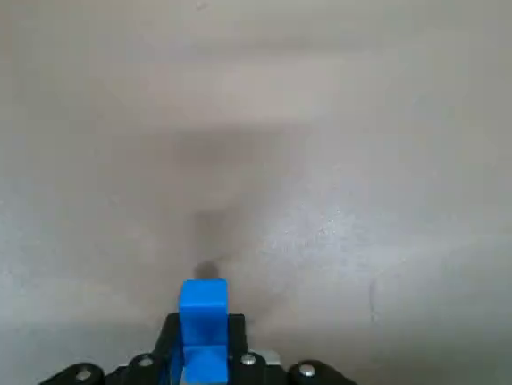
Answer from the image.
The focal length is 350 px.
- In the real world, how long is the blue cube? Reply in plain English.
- The longest visible dimension of the blue cube is 4.2 cm.
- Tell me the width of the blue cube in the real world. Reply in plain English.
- The true width of the blue cube is 1.8 cm.
